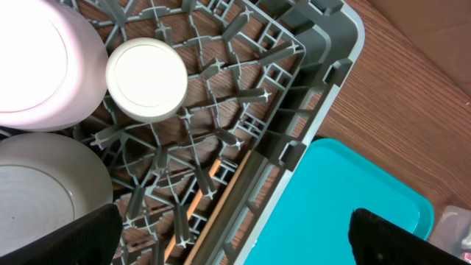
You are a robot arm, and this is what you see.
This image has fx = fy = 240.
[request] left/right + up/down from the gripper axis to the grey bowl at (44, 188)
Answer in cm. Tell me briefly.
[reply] Go 14.7 centimetres left and 4.6 centimetres down.
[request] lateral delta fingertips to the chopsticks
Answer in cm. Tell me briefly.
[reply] It comes to 1.1 centimetres left.
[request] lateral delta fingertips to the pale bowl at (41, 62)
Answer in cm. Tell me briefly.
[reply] It comes to 14.0 centimetres left.
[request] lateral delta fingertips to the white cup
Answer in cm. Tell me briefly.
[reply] It comes to 6.4 centimetres left.
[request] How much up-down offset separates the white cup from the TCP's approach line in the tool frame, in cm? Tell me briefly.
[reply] Move 3.1 centimetres up.
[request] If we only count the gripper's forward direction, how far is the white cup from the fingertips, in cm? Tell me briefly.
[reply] Approx. 10.0 centimetres.
